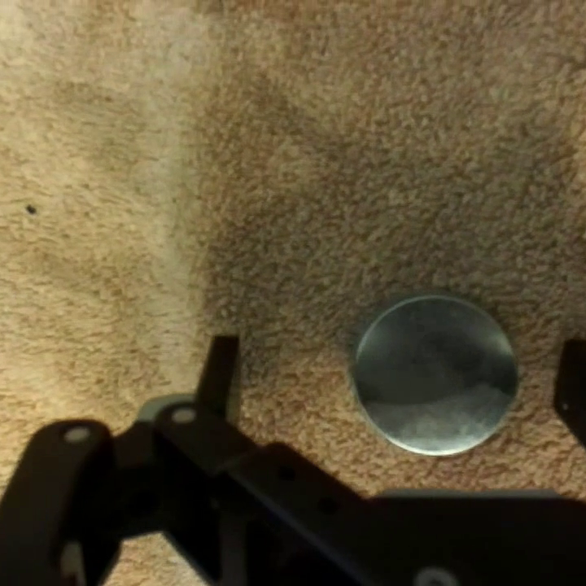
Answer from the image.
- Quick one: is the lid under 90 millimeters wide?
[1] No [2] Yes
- 2
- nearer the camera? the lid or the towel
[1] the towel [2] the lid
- 2
